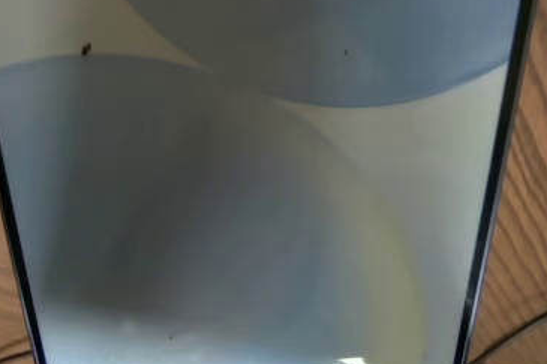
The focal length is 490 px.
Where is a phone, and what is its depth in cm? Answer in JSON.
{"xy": [249, 114], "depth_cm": 6.5}
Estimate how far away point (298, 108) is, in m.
0.06
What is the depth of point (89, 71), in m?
0.06
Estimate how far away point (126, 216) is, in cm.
7.0
